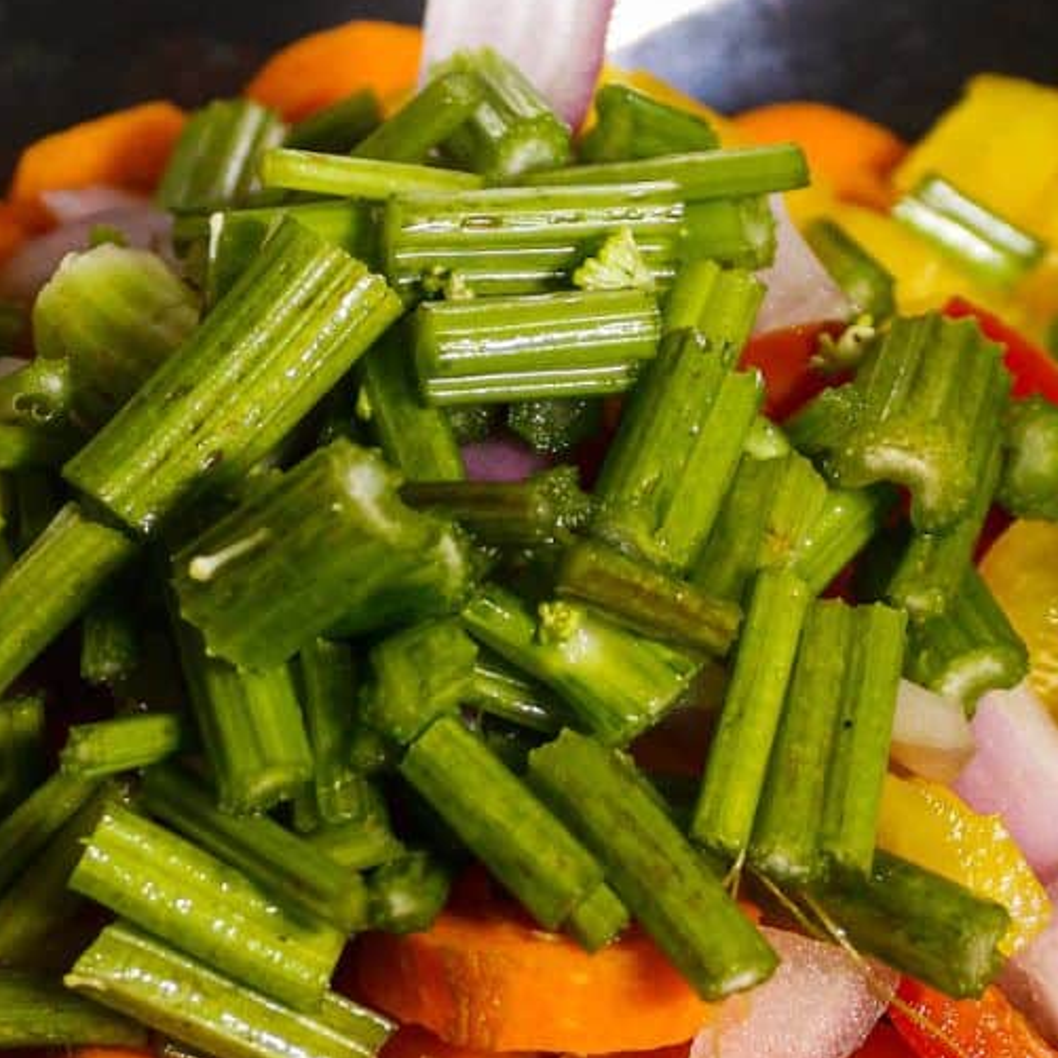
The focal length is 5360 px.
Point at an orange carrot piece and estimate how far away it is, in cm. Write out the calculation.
Position in the image: (529, 985)
Edge pixels: (355, 961), (706, 1012)
Span in pixels = √((706 − 355)² + (1012 − 961)²) = 355 px
True span ≈ 2.4 cm
Depth = focal length × true span / span in pixels = 5360 × 2.4 / 355 = 36.2 cm
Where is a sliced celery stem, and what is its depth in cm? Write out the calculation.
Position in the image: (233, 381)
Edge pixels: (91, 509), (366, 269)
Span in pixels = √((366 − 91)² + (509 − 269)²) = 365 px
True span ≈ 2.5 cm
Depth = focal length × true span / span in pixels = 5360 × 2.5 / 365 = 36.7 cm
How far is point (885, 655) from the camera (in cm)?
37.3
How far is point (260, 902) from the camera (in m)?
0.36
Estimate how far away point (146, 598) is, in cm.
38.0
